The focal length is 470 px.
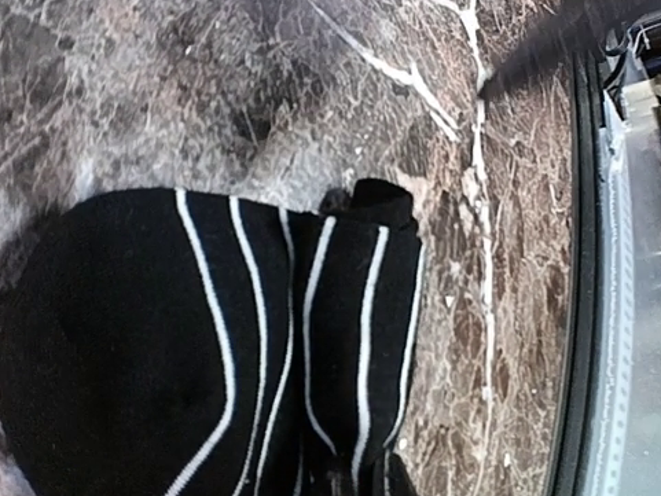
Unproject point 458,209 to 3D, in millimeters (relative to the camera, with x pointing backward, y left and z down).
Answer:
(-156, -43, -13)

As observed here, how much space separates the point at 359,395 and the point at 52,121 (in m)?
0.077

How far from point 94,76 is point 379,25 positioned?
9.8 centimetres

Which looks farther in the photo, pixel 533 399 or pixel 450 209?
pixel 533 399

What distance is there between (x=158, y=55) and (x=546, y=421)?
0.654ft

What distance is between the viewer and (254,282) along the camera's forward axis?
0.286ft

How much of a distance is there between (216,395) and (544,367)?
0.162 metres

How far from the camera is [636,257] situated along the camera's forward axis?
32.6cm

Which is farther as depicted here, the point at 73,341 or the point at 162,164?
the point at 162,164

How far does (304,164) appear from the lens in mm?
114

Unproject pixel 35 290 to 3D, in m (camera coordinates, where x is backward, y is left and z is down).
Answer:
(-0.065, 0.047, 0.007)

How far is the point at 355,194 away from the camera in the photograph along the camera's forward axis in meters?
0.115

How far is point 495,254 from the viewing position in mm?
169

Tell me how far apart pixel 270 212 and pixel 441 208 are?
0.235ft

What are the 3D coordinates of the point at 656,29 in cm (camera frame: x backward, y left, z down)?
(-56.0, -51.0, -33.9)

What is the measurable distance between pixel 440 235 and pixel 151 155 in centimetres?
9.3

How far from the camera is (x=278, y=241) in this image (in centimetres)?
9.7

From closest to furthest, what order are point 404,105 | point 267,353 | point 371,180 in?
point 267,353 < point 371,180 < point 404,105

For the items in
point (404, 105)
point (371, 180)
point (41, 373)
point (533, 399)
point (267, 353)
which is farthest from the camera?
point (533, 399)

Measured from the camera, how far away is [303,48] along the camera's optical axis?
119 millimetres

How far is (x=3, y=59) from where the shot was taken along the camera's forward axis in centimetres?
6.8

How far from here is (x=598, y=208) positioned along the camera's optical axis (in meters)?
0.277

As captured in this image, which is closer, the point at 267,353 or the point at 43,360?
the point at 43,360
